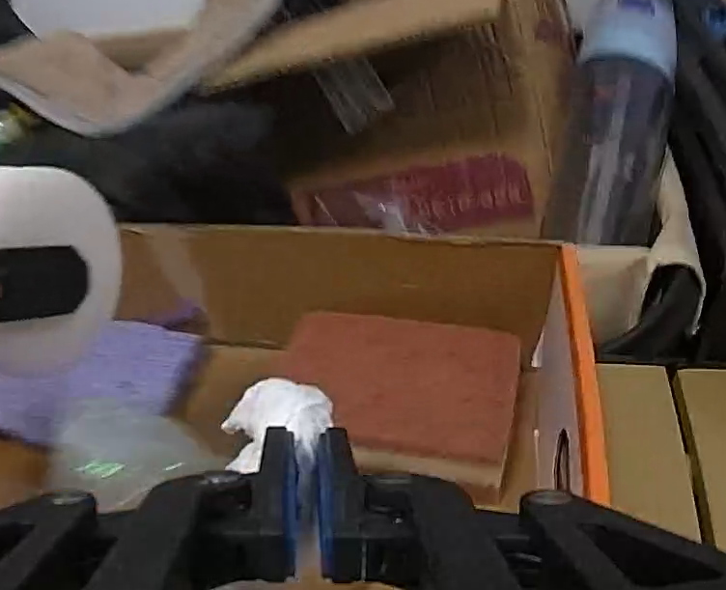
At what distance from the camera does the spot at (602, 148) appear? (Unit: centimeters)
About 42.1 centimeters

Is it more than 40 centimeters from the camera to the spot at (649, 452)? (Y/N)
N

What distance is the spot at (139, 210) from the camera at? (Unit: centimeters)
About 37.6 centimeters

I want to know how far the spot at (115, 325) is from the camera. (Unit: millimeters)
About 327 millimeters

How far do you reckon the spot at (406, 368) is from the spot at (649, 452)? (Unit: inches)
About 4.4 inches

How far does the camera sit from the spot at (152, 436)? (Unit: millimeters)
About 238 millimeters

